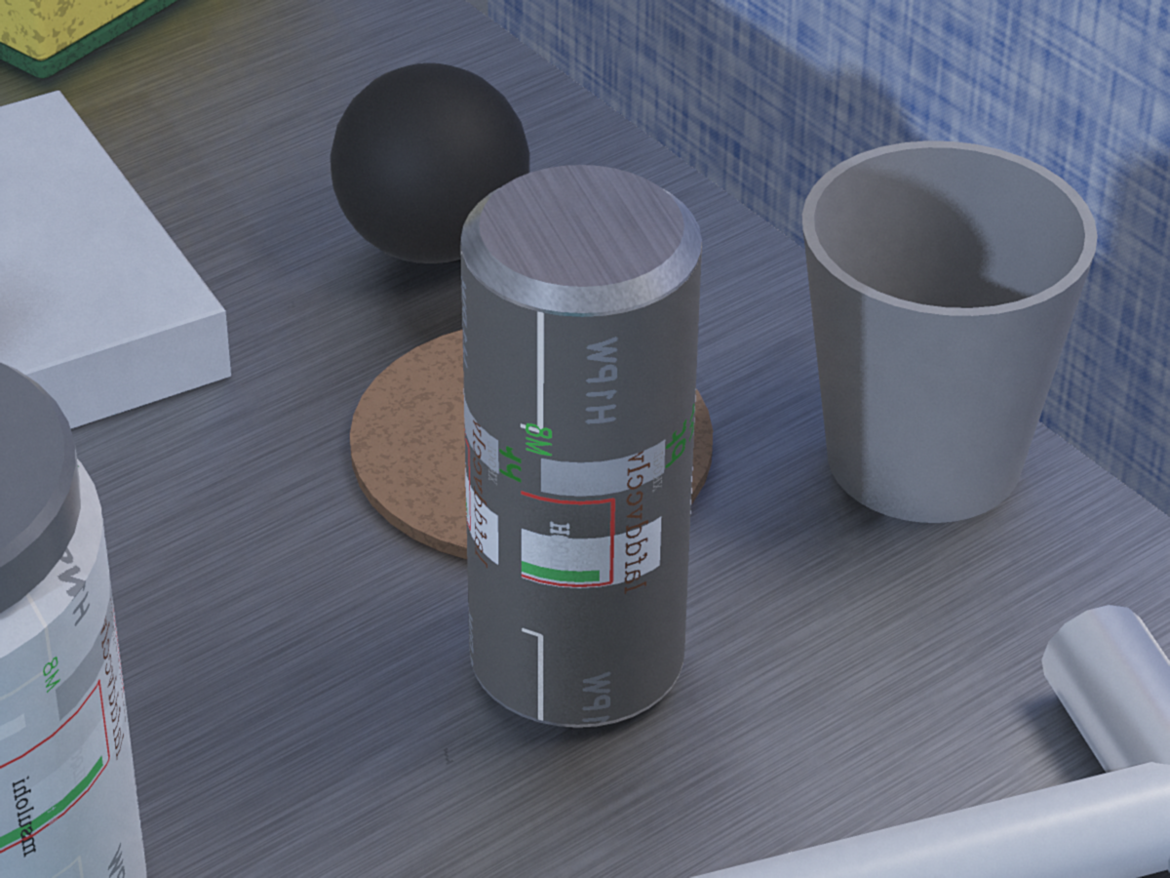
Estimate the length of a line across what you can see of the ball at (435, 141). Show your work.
Real size: about 5.5 cm
Opposite edges: (361, 235), (484, 80)
Apparent size = sqrt((484 - 361)^2 + (235 - 80)^2) = 198 px
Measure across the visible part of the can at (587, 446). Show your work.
Real size: about 5.2 cm
Opposite edges: (465, 446), (692, 446)
Apparent size = 692 - 465 = 227 px
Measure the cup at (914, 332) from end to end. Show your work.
Real size: about 9.7 cm
Opposite edges: (859, 500), (977, 144)
Apparent size = sqrt((977 - 859)^2 + (500 - 144)^2) = 375 px
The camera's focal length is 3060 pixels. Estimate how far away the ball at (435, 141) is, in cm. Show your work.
Depth = focal length * real size / apparent size = 3060 * 5.5 / 198 = 85.0 cm
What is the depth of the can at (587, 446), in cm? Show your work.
Depth = focal length * real size / apparent size = 3060 * 5.2 / 227 = 70.1 cm
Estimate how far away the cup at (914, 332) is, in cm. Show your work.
Depth = focal length * real size / apparent size = 3060 * 9.7 / 375 = 79.2 cm
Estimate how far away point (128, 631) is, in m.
0.764
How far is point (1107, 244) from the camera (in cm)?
106.1
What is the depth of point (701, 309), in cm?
86.6
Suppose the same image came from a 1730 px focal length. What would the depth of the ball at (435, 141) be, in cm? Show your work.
Depth = focal length * real size / apparent size = 1730 * 5.5 / 198 = 48.1 cm
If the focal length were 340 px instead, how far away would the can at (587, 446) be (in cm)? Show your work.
Depth = focal length * real size / apparent size = 340 * 5.2 / 227 = 7.8 cm
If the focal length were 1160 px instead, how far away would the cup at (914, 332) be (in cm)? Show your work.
Depth = focal length * real size / apparent size = 1160 * 9.7 / 375 = 30.0 cm
